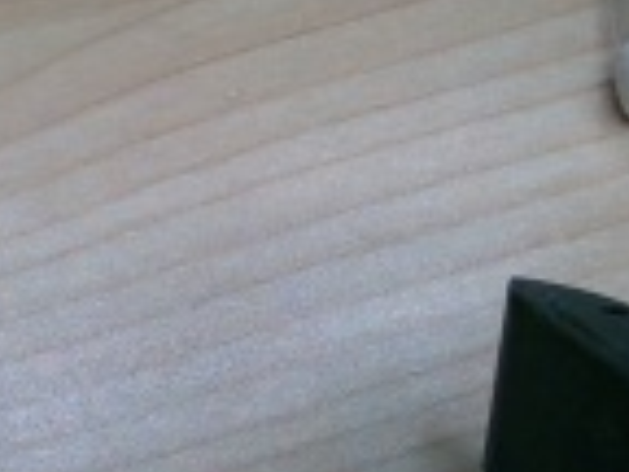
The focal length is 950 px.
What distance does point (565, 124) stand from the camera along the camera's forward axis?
183 mm

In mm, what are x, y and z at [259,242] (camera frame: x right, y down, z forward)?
(-9, 1, 157)

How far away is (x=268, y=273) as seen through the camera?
0.156 metres

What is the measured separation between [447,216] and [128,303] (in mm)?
57

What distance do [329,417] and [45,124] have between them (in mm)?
67

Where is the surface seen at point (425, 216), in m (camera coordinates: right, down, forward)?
(0.018, -0.003, 0.168)

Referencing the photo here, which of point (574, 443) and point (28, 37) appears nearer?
point (574, 443)

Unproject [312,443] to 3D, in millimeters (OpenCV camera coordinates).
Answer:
(-1, 31, 141)

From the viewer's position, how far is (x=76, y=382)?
13.2 cm

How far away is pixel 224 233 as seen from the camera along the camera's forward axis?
0.156 metres

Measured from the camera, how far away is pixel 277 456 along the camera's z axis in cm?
13.7

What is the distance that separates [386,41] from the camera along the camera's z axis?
181 mm

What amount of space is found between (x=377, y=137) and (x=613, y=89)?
46mm

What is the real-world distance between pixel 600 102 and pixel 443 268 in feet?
0.156

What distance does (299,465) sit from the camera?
13.8cm

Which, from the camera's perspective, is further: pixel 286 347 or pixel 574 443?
pixel 286 347

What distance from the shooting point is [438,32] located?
0.606ft

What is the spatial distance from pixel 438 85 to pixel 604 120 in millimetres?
30

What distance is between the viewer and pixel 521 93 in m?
0.184
